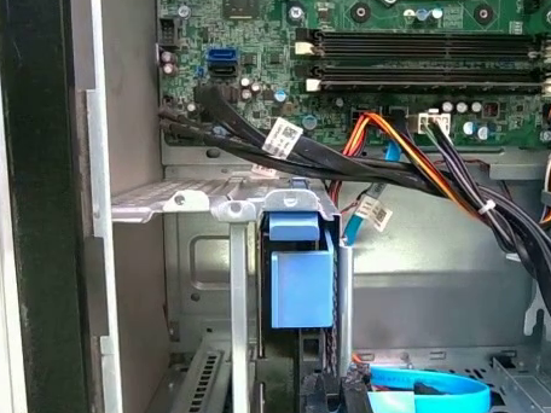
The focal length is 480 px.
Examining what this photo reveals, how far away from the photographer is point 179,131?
0.25 metres

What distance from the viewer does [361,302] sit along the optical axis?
32.4cm

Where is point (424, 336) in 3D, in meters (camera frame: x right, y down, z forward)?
(0.104, 0.090, 0.327)

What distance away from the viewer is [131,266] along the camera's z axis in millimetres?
244

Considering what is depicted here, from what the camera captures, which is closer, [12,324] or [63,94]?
[63,94]

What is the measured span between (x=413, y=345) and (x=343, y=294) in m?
0.18

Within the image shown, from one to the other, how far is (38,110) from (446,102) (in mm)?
224

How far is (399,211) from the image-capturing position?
1.033 ft

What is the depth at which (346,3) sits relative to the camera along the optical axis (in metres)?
0.28

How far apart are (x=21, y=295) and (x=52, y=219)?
2.5cm

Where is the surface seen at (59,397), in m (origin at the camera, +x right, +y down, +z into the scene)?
(-0.066, 0.059, 0.150)

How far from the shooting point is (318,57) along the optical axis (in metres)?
0.28

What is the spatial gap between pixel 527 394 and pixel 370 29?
0.23m

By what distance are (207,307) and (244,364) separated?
6.21 inches

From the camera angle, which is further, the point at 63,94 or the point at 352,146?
the point at 352,146

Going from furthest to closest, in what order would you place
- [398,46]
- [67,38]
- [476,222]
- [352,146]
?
[476,222]
[398,46]
[352,146]
[67,38]

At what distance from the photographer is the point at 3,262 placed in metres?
0.33

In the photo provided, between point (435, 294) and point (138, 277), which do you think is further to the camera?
point (435, 294)

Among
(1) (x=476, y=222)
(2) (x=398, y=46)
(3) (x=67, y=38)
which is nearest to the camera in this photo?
(3) (x=67, y=38)

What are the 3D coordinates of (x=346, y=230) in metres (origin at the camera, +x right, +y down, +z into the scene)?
(0.039, 0.013, 0.261)

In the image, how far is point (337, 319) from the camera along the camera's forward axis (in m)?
0.17

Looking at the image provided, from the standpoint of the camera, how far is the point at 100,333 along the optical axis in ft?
0.50

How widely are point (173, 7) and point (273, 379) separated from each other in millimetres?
218
